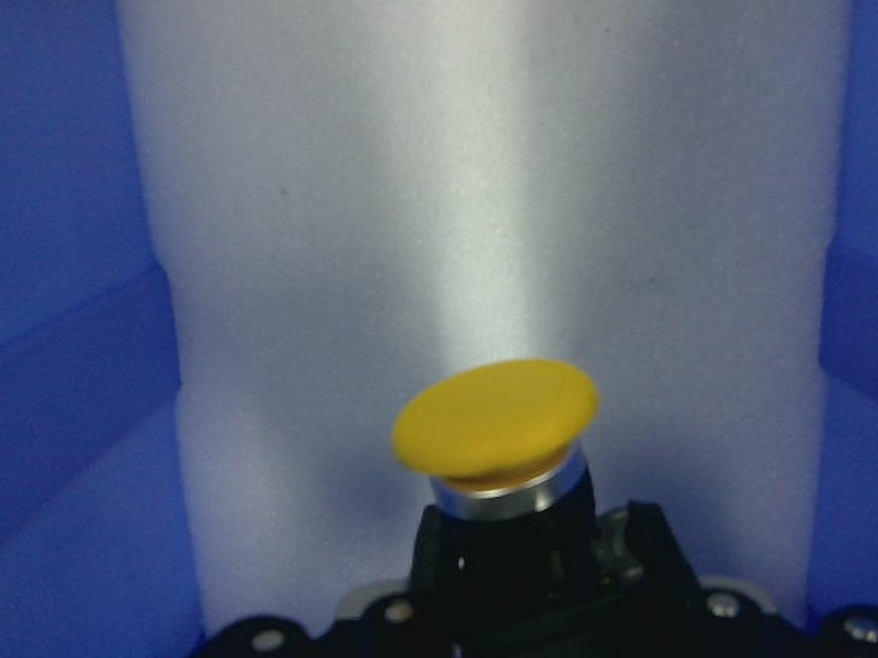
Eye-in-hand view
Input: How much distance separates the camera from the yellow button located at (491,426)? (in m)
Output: 0.138 m.
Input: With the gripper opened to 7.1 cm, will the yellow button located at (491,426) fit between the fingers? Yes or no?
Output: Yes.
